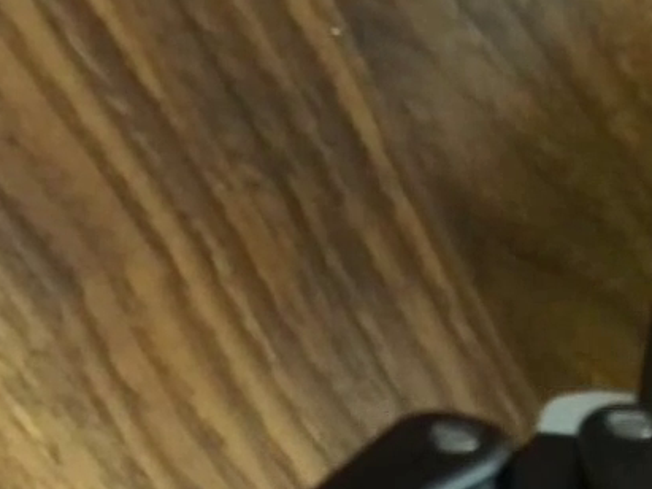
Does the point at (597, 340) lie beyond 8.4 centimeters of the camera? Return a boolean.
True
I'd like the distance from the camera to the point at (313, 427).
20.0 centimeters
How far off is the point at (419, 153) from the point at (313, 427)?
5.0 centimeters
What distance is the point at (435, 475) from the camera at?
11.5 centimeters
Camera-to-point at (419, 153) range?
19.2 centimeters
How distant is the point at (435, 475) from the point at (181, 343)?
8.7 centimeters
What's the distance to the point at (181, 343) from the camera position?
19.5 centimeters
